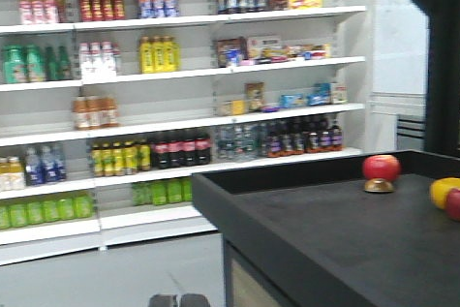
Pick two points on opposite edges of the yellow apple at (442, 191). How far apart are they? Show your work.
True size: about 7.9 cm
Edges: (432, 200), (459, 178)
Apparent size = sqrt((459 - 432)^2 + (200 - 178)^2) = 35 px
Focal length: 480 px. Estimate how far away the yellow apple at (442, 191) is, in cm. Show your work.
Distance from the camera = focal length * true size / apparent size = 480 * 7.9 / 35 = 108.3 cm
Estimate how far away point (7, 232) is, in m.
2.92
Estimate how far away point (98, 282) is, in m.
2.50
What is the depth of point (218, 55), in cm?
309.7
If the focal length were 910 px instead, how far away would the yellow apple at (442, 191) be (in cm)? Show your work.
Distance from the camera = focal length * true size / apparent size = 910 * 7.9 / 35 = 205.4 cm
